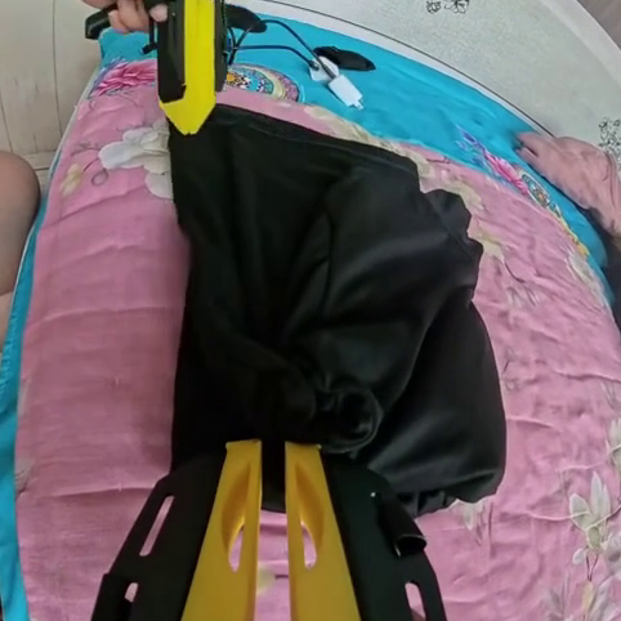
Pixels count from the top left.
- viewer distance to point column 99, row 266: 27.0 cm.
- point column 99, row 360 range from camera: 22.4 cm.
- distance from point column 105, row 135 to point column 99, row 266: 20.5 cm.
- point column 557, row 282 depth value: 56.5 cm.
